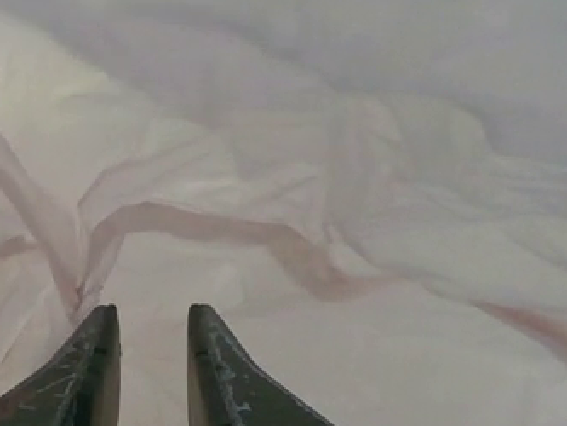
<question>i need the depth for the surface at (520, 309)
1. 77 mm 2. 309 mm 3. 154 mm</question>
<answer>2.</answer>
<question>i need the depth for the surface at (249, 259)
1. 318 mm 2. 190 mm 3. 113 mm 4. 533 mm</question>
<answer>1.</answer>
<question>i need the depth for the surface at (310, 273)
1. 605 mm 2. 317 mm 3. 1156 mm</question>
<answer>2.</answer>
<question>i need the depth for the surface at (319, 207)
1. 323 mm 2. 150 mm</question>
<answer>1.</answer>
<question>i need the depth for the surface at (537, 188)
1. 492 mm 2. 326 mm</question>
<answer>2.</answer>
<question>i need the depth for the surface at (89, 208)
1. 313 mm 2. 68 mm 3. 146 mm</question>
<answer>1.</answer>
